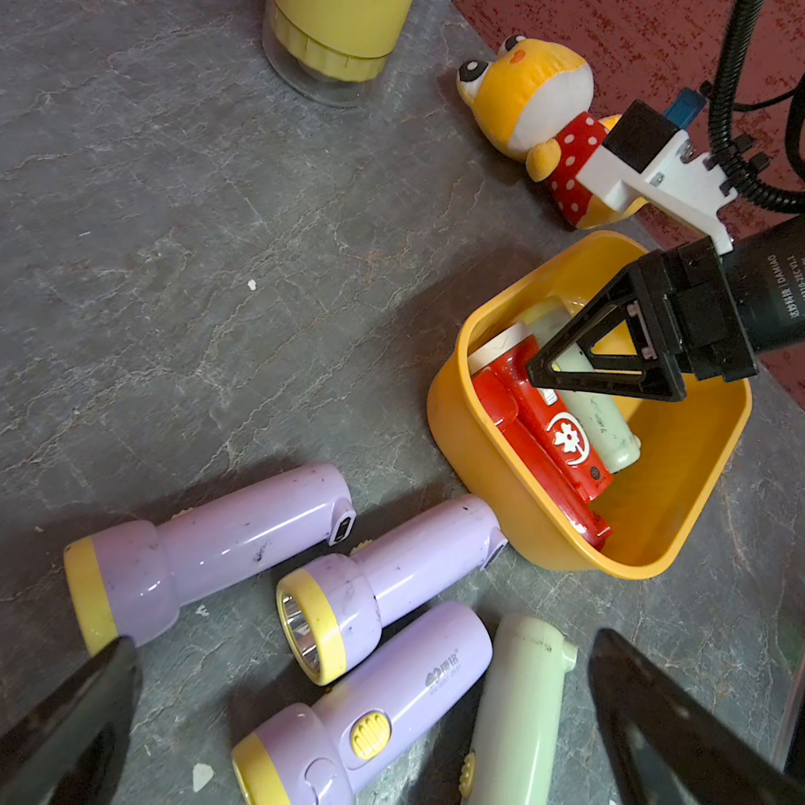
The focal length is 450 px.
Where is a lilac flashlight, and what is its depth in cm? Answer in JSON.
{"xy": [340, 596], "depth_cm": 19.2}
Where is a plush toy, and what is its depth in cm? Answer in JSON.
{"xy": [528, 96], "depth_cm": 40.0}
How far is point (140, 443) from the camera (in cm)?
23.1
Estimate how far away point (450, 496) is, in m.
0.283
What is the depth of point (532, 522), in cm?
24.5
